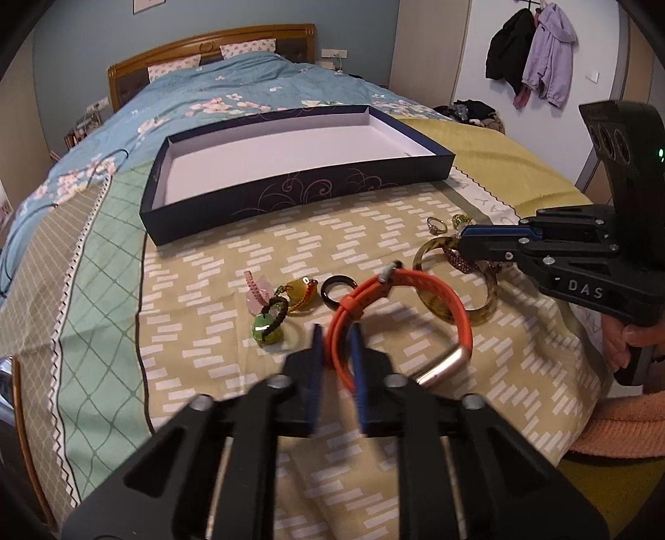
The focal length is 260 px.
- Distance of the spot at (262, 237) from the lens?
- about 177 mm
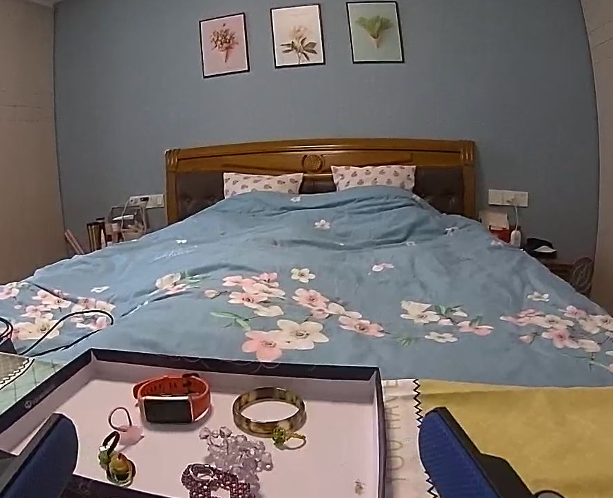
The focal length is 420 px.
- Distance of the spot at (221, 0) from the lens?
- about 2308 mm
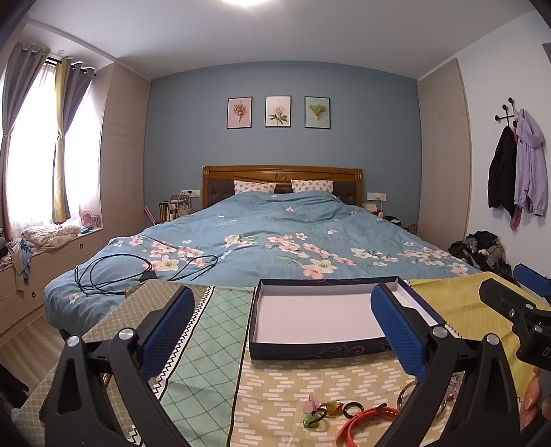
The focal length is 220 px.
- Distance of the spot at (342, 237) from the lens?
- about 1203 mm
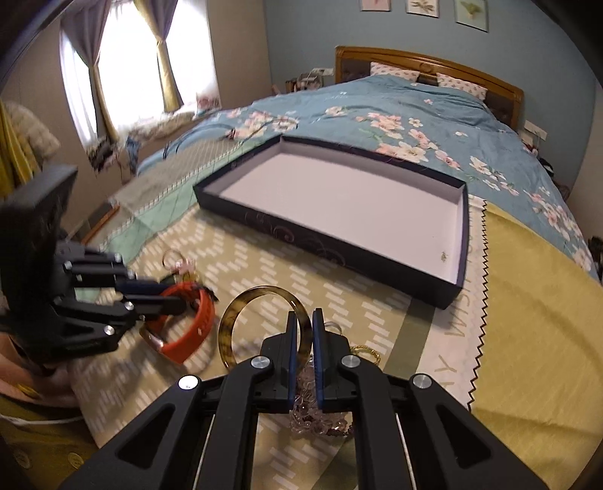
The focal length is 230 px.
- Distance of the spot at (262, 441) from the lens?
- about 110 mm
